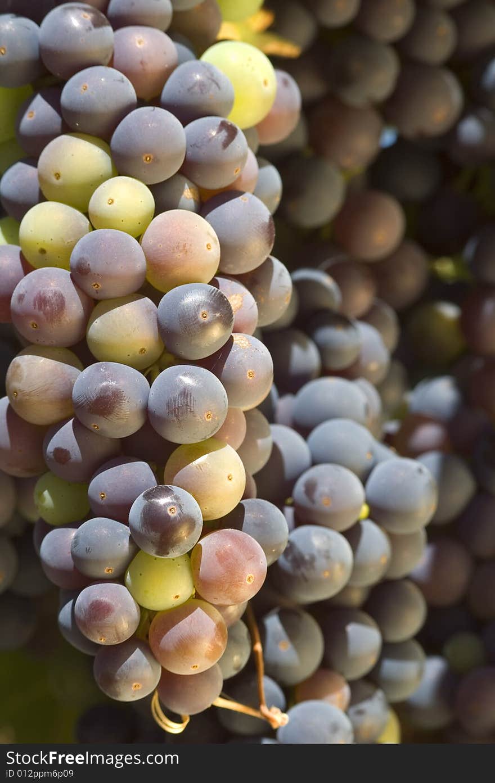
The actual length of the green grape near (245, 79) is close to 0.014 m.
